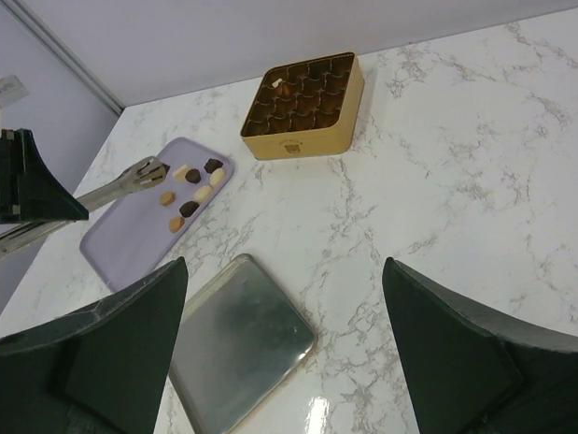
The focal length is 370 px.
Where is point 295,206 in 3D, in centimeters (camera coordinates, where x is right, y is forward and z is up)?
(1.0, 56.0, 1.6)

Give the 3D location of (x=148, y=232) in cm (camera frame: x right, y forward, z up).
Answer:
(-25.8, 66.6, -2.8)

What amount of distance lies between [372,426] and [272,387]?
119 mm

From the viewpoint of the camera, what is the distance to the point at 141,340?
103 mm

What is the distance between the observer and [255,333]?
1.547 feet

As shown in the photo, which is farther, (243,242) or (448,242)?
(243,242)

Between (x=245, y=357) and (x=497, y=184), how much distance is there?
1.250 ft

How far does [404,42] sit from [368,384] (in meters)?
0.595

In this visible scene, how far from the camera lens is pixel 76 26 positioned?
0.820 metres

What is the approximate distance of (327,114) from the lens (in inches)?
22.43

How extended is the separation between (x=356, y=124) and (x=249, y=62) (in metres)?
0.332

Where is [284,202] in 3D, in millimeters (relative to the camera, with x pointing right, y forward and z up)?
(-7, 575, 23)

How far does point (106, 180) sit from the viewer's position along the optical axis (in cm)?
82.9

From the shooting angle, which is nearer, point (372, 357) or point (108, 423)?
point (108, 423)

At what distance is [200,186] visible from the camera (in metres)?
0.671

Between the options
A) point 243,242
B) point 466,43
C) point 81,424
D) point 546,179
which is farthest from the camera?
point 466,43

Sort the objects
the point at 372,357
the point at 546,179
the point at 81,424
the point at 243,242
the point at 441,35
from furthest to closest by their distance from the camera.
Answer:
the point at 441,35, the point at 243,242, the point at 546,179, the point at 372,357, the point at 81,424

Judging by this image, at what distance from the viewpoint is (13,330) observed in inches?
26.68

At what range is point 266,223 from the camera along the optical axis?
1.859 ft

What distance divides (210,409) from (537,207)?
45.3 centimetres

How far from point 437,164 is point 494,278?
6.91 inches

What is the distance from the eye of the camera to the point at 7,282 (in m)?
0.773

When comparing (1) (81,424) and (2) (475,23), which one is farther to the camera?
(2) (475,23)
